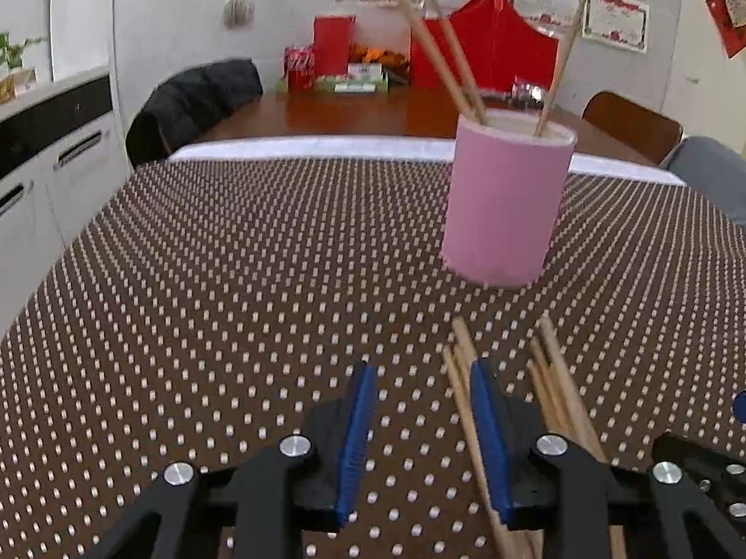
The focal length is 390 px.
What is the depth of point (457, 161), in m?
0.239
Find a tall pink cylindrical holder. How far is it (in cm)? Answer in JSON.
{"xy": [508, 177], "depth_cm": 21.6}
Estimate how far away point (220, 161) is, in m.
0.400
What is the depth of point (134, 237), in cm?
26.6
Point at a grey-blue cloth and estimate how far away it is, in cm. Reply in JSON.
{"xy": [737, 182], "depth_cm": 46.6}
